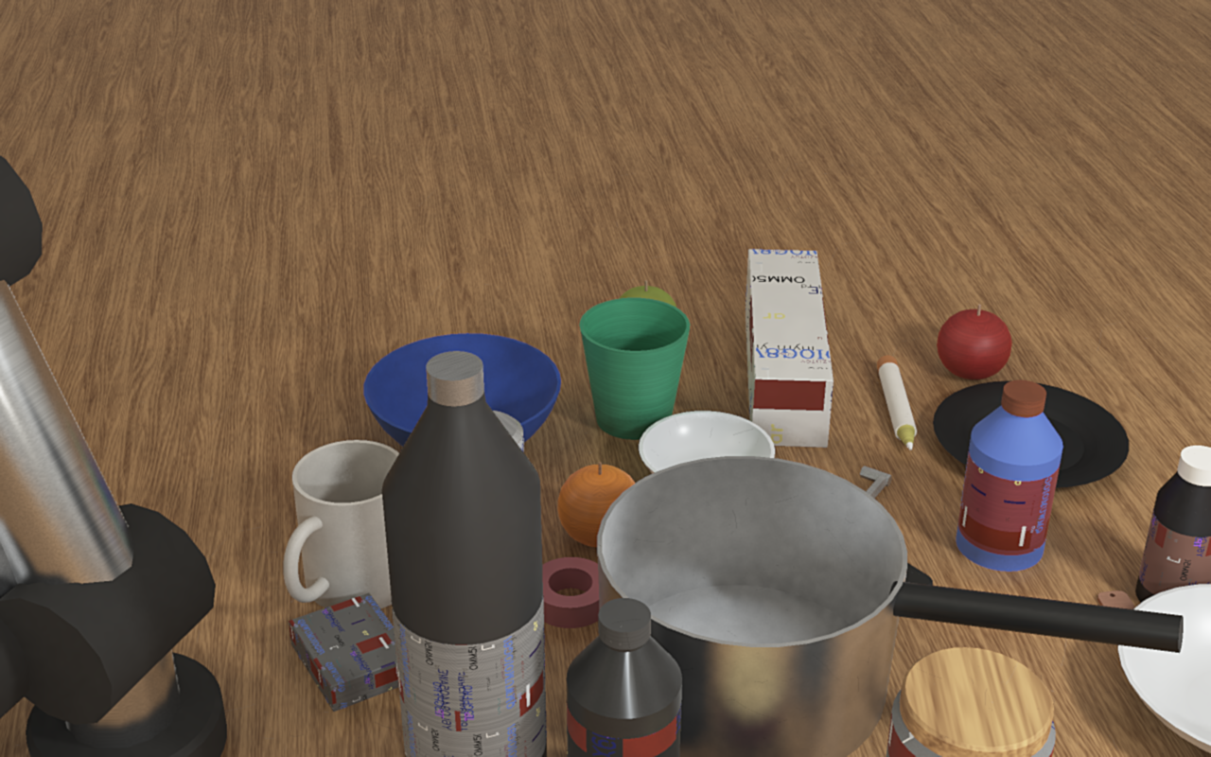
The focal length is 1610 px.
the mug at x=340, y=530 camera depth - 1119 mm
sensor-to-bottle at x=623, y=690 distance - 914 mm
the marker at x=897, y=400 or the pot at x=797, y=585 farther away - The marker
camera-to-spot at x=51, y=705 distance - 965 mm
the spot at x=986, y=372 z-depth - 1403 mm
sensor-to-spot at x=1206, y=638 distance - 1118 mm
